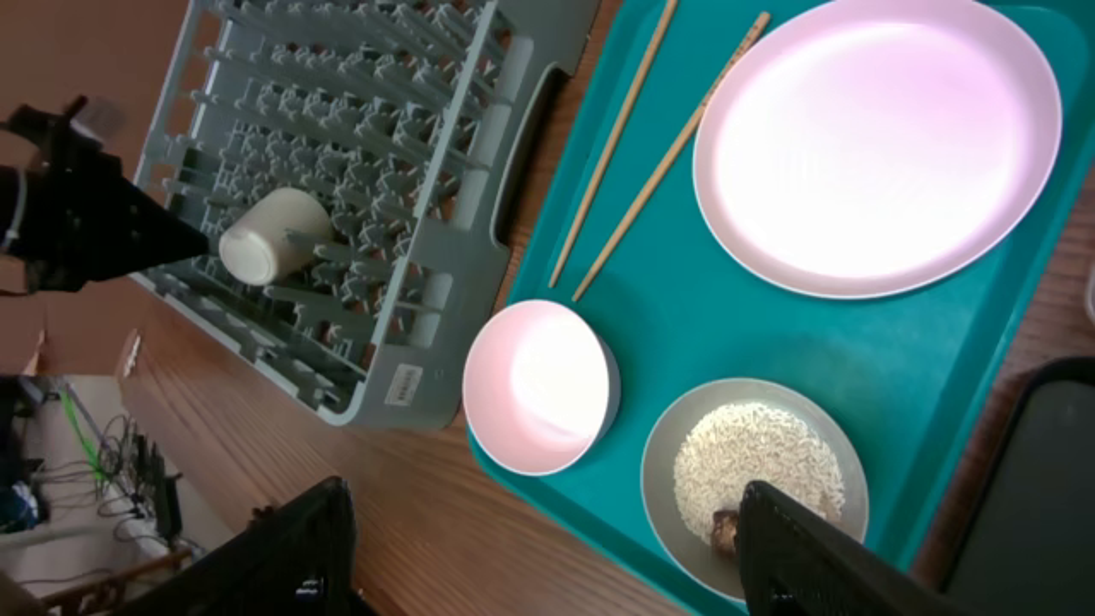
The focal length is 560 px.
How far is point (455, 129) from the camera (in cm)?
39.3
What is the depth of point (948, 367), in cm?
30.1
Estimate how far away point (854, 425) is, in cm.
32.0
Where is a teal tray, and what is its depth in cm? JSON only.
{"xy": [895, 358], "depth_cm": 31.5}
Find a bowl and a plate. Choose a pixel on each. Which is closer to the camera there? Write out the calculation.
Bowl: at (541, 373), depth ≈ 42.7 cm
Plate: at (880, 136), depth ≈ 33.1 cm
Depths: 33.1 < 42.7
Closer: plate
